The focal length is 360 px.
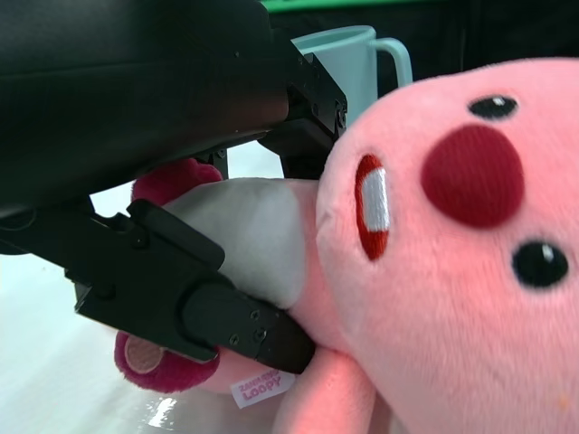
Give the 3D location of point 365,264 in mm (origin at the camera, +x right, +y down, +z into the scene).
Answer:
(16, 11, 80)

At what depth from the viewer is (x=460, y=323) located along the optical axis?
0.221 feet

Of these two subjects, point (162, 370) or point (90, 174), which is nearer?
point (90, 174)

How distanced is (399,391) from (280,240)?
0.156 feet

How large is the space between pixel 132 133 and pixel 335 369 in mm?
77

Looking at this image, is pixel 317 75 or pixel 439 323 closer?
pixel 439 323

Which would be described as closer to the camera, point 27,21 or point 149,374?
point 27,21

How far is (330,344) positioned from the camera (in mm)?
101

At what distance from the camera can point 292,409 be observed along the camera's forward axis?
0.305 ft

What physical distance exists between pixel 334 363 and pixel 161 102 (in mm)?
78

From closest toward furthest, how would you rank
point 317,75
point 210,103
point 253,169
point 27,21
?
point 27,21 → point 210,103 → point 317,75 → point 253,169

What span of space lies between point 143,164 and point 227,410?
0.365 feet

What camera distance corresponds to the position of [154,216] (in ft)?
0.272

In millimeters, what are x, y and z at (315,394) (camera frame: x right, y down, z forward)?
(5, 47, 94)

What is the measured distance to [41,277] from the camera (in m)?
0.244

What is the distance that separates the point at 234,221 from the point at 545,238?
0.075 meters

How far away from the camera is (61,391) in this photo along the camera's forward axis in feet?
0.530

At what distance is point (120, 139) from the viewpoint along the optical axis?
6.3 cm

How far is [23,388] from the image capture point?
0.167m

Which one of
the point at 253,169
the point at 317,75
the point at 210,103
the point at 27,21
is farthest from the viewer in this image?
the point at 253,169

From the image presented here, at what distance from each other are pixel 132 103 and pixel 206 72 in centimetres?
1.8

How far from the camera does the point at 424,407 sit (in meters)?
0.073

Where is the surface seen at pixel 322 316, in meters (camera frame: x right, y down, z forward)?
(0.008, 0.028, 0.100)
